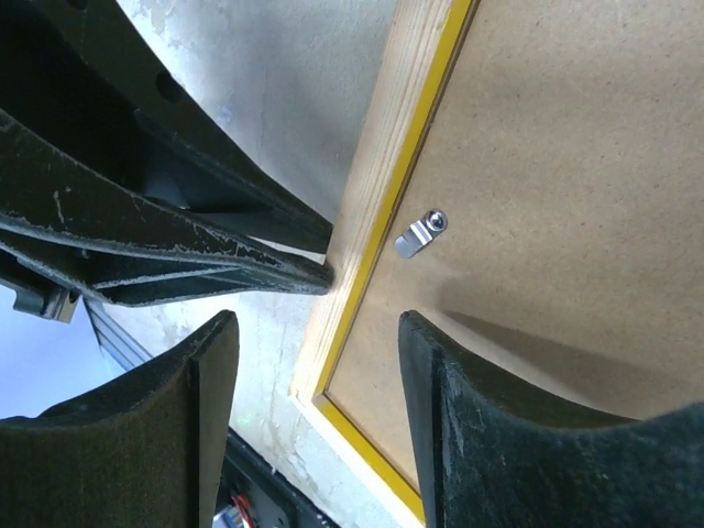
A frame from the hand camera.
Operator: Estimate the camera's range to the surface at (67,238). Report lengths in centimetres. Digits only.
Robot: 10.6
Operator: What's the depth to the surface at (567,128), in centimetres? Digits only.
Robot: 11.1
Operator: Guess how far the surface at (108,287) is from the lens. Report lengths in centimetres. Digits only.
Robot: 15.1
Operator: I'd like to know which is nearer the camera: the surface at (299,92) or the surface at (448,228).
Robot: surface at (448,228)
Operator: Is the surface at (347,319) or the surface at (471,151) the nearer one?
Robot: surface at (471,151)
